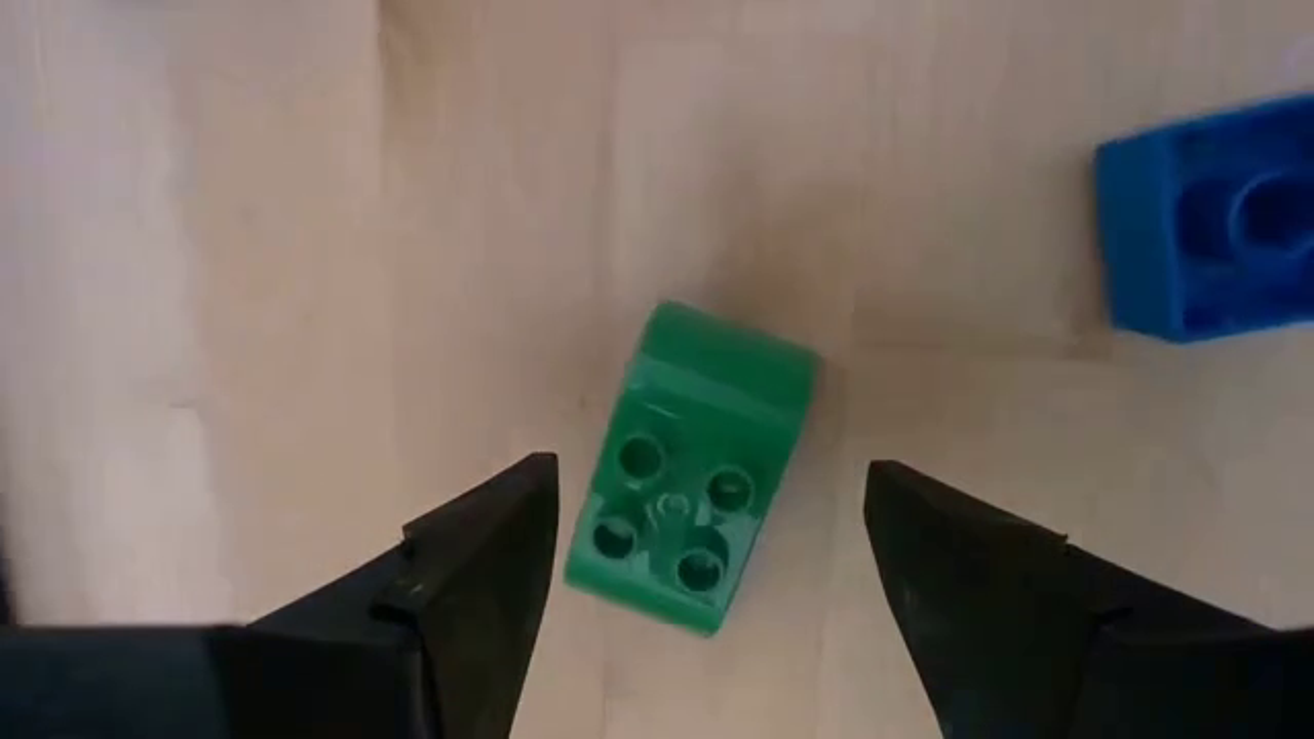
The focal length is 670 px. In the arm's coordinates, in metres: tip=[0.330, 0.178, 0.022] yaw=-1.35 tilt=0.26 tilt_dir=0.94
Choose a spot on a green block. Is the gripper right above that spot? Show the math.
Green block: at (709, 411)
Where the gripper would land: (725, 485)
Offset right in the picture ≈ -0.003 m
Offset up in the picture ≈ 0.013 m
Picture right, in the arm's axes = (cos(yaw), sin(yaw)) = (cos(-1.35), sin(-1.35)) = (0.219, -0.976)
Picture up, in the arm's axes = (-sin(yaw), cos(yaw)) = (0.976, 0.219)
Move = offset right * picture right + offset up * picture up = -0.003 * (0.219, -0.976) + 0.013 * (0.976, 0.219) = (0.012, 0.006) m
New position = tip + move = (0.330, 0.178) + (0.012, 0.006) = (0.342, 0.184) m
Length of the move = sqrt(0.012^2 + 0.006^2) = 0.013 m
Lined up (within 0.02 m)? 0.013 < 0.02, so yes
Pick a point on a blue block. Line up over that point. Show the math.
Blue block: at (1206, 181)
Where the gripper would land: (725, 485)
Offset right in the picture ≈ 0.068 m
Offset up in the picture ≈ 0.048 m
Picture right, in the arm's axes = (cos(yaw), sin(yaw)) = (cos(-1.35), sin(-1.35)) = (0.219, -0.976)
Picture up, in the arm's axes = (-sin(yaw), cos(yaw)) = (0.976, 0.219)
Move = offset right * picture right + offset up * picture up = 0.068 * (0.219, -0.976) + 0.048 * (0.976, 0.219) = (0.062, -0.056) m
New position = tip + move = (0.330, 0.178) + (0.062, -0.056) = (0.392, 0.122) m
Length of the move = sqrt(0.062^2 + (-0.056)^2) = 0.084 m
Lined up before the move (within 0.02 m)? 0.084 >= 0.02, so no
